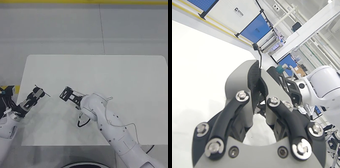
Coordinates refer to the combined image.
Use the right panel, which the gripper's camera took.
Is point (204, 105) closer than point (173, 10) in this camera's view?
Yes

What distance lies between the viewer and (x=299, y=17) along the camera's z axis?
17.632 ft

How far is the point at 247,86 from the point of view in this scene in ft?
0.332

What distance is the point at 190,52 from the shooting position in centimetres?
33.6

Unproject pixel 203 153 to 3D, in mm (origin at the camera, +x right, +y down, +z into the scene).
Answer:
(-28, 37, 66)

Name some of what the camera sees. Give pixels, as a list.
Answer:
- zip tie (260,60)

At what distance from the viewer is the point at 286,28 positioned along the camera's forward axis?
18.353ft

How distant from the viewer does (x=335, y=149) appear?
279.2 centimetres

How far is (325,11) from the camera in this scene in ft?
12.611

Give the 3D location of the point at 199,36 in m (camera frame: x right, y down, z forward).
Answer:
(-0.216, -0.180, 0.425)

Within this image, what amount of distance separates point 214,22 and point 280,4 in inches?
173.92

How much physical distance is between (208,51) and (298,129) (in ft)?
1.399

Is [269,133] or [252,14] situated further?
[252,14]

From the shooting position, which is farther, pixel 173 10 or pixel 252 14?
pixel 252 14

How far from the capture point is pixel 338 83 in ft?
0.883

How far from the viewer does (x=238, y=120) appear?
3.40 inches

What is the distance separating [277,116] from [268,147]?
0.081 feet

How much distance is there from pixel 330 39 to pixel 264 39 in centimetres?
343.8
